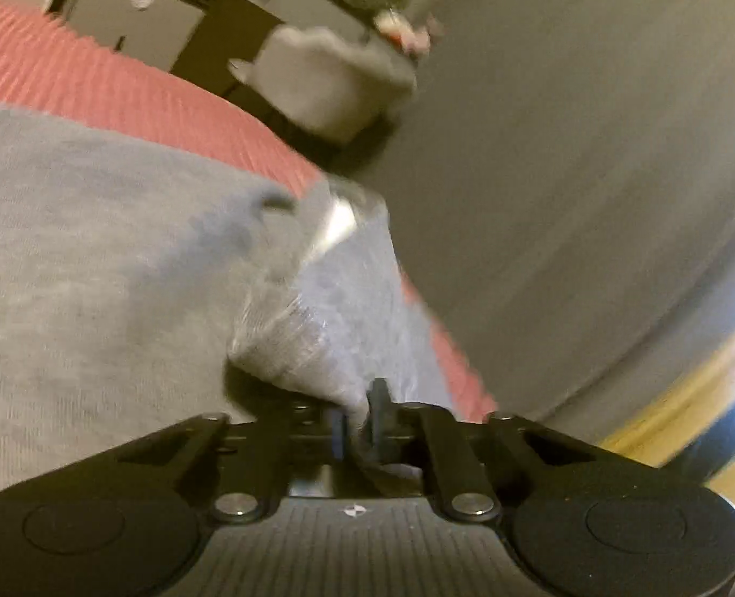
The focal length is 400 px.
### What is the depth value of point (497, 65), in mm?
1072 millimeters

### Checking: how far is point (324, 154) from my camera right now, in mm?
1472 millimeters

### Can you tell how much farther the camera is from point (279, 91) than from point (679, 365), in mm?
472 millimeters

